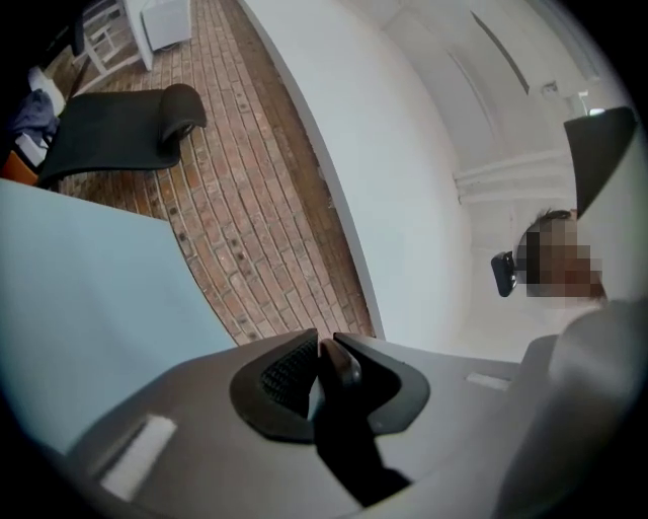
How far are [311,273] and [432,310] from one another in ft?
3.318

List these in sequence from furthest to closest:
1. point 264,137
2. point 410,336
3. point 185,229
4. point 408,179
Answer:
point 410,336 > point 408,179 > point 264,137 > point 185,229

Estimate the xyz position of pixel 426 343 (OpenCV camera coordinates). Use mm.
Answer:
(860, 710, 1039)

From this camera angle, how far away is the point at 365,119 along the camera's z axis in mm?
608

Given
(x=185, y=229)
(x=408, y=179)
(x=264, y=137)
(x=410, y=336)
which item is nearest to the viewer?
(x=185, y=229)

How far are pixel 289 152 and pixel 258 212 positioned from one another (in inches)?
12.42

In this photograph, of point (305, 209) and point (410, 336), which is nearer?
point (305, 209)

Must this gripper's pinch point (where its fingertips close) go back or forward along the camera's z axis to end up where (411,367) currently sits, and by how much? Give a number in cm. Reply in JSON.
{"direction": "back", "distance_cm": 5.2}

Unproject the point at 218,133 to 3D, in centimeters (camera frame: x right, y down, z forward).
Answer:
(-44.8, -53.2, 46.6)

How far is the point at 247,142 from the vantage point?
1.732ft

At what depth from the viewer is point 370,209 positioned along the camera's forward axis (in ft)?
2.145

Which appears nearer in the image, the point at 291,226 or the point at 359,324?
the point at 291,226

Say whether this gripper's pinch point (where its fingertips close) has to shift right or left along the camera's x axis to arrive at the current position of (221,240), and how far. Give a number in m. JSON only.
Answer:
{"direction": "left", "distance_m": 0.407}

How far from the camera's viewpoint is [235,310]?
57.5cm

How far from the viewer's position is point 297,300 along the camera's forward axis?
2.284 ft

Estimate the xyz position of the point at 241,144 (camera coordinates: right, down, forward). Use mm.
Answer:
(-349, -485, 518)

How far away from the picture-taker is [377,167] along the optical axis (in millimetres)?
656

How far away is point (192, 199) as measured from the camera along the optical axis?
465 mm

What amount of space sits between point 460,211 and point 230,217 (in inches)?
72.35

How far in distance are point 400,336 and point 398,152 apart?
110.7 centimetres

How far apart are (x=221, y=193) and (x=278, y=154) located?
0.988ft

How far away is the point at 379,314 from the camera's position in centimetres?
75.8

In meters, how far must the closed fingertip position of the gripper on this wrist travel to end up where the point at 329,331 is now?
0.770

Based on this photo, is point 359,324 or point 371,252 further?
point 359,324

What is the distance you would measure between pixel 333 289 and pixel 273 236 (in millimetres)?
394

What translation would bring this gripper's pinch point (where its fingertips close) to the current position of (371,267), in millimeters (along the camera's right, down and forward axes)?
(210, -12, 573)

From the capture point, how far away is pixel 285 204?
63.2cm
